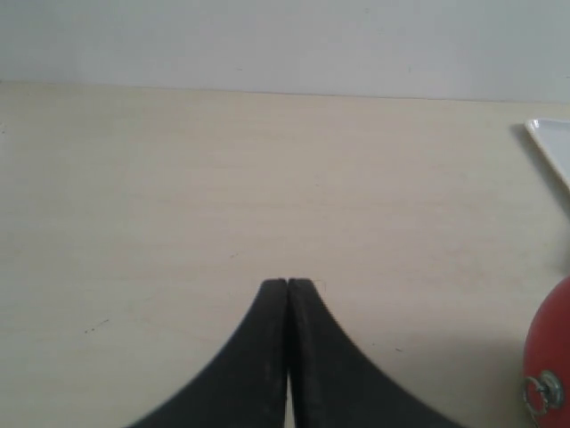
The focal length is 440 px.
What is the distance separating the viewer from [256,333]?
0.087 meters

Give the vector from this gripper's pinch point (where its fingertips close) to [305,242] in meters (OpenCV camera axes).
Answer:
(0.019, 0.012, 0.274)

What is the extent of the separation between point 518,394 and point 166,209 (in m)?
0.319

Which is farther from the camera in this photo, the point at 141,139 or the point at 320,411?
the point at 141,139

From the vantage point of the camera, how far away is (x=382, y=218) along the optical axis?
42.9 cm

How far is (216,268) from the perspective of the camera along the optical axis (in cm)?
36.2

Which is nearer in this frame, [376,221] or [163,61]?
[376,221]

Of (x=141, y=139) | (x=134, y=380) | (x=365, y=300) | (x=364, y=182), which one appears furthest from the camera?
(x=141, y=139)

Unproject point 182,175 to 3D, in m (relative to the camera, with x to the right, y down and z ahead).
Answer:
(-0.109, -0.020, 0.470)

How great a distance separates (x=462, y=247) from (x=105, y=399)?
311 mm

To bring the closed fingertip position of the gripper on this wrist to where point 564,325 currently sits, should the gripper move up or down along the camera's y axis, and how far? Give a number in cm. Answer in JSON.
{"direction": "down", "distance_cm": 3.9}

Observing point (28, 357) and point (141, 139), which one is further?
point (141, 139)

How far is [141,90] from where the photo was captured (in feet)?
2.103

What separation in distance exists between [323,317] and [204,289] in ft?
0.868

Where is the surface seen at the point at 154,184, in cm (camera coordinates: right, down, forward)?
(-13.3, -1.0, 45.4)

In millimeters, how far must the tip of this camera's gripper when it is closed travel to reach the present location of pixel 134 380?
205

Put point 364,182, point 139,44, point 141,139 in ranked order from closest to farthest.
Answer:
point 364,182 → point 141,139 → point 139,44

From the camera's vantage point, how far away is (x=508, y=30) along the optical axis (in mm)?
624

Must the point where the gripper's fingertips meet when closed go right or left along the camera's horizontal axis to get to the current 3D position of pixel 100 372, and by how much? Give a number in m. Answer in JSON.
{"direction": "left", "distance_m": 0.119}

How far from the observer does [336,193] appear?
46.0cm

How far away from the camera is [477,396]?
284mm

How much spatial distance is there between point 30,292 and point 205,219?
0.490 feet

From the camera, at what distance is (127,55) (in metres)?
0.623

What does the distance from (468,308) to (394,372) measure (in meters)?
0.090

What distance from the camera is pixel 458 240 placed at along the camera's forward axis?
40.8 cm

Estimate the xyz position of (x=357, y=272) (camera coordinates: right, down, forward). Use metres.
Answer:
(0.062, 0.065, 0.367)

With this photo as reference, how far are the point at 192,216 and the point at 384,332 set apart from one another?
20.2 cm
